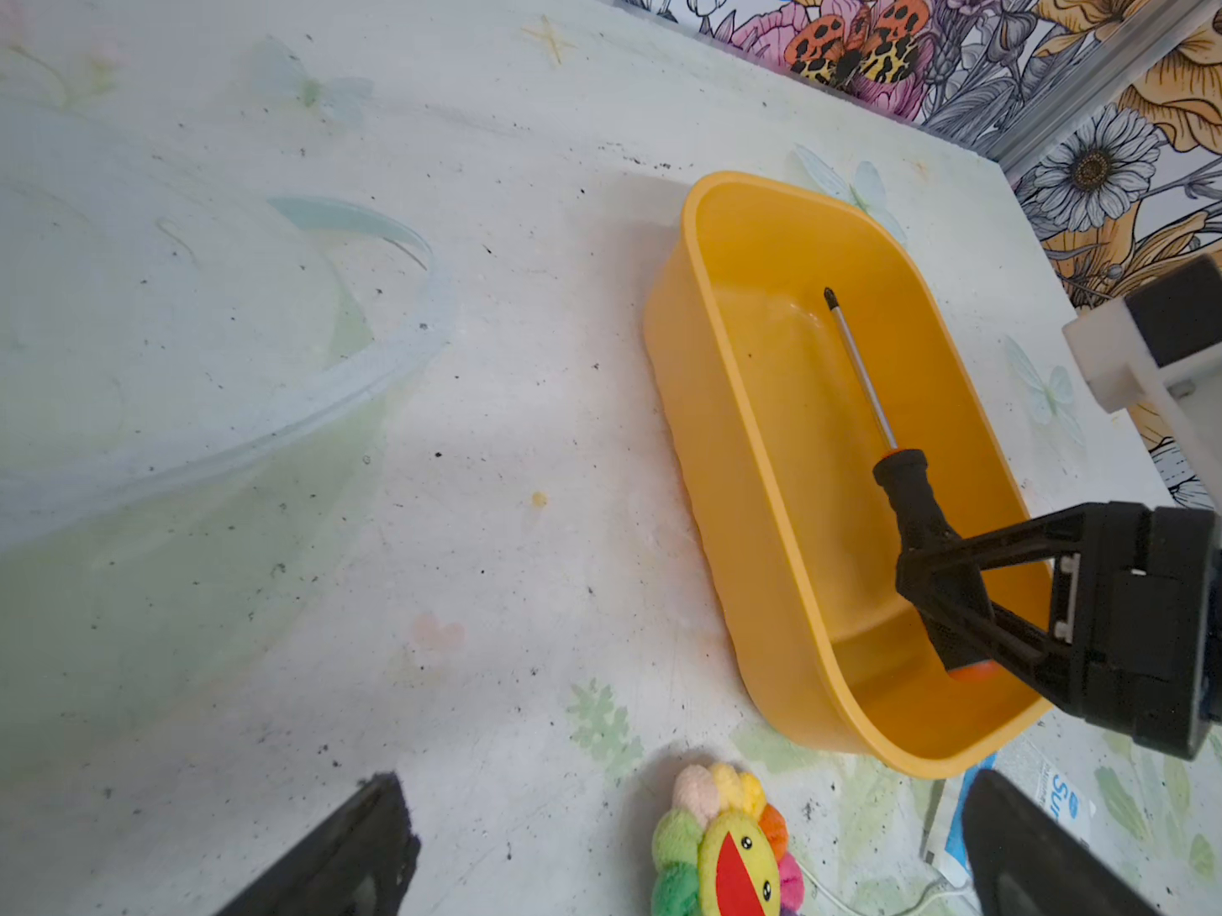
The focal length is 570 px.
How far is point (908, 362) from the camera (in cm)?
33.2
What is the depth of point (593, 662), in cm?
21.3
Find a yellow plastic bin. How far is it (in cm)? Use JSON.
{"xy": [779, 565], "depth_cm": 20.3}
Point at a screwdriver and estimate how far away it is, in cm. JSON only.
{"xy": [903, 467], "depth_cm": 26.7}
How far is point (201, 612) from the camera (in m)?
0.160
